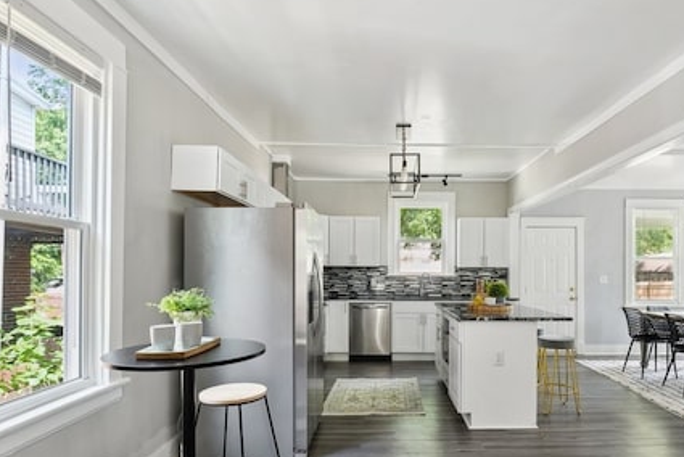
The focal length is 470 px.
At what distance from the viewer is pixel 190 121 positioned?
146 inches

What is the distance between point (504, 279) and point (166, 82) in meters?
5.40

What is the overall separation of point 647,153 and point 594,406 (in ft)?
7.88

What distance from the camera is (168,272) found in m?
3.26

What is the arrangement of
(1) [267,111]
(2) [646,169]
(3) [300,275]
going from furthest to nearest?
(2) [646,169] → (1) [267,111] → (3) [300,275]

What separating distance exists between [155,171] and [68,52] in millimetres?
882

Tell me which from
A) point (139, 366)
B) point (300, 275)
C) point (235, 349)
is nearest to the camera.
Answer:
point (139, 366)

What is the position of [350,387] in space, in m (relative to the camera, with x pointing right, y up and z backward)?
(0.10, -1.76, -5.03)

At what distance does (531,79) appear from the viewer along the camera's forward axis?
3.41 metres

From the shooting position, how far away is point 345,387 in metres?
5.03

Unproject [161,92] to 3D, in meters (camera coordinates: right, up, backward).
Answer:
(-1.15, 0.87, -3.28)

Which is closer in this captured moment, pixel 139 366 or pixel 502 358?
pixel 139 366

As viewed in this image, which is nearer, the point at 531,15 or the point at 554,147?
the point at 531,15

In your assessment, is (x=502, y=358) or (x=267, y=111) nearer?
(x=502, y=358)

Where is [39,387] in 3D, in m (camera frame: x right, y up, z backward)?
(-1.33, -0.72, -2.19)

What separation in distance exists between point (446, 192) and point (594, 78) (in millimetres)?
3840

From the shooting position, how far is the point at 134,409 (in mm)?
2786

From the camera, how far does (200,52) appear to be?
326 cm

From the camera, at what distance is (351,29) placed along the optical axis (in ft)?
9.31

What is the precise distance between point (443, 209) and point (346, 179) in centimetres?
156

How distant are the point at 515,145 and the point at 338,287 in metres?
3.41

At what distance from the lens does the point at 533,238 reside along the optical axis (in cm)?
707

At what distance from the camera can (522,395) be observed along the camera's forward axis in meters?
3.64
